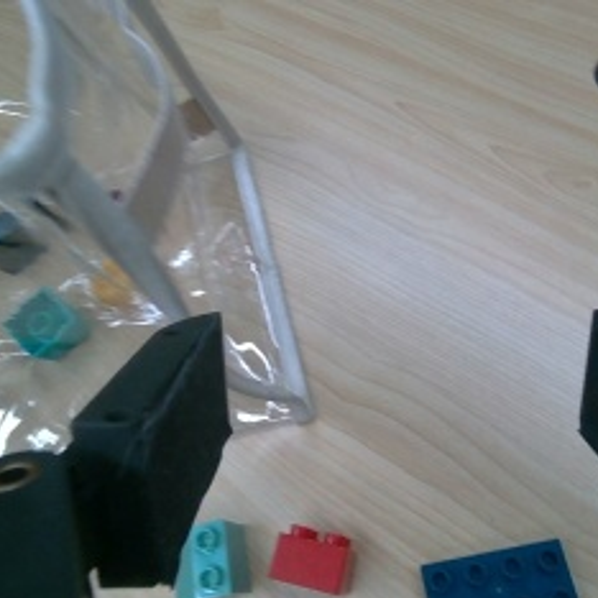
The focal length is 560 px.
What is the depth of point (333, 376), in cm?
30.3
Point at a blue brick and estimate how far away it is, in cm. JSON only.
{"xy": [514, 581], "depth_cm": 23.9}
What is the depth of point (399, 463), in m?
0.28
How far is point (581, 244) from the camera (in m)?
0.32
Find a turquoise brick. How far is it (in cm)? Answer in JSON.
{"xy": [213, 573], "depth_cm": 24.0}
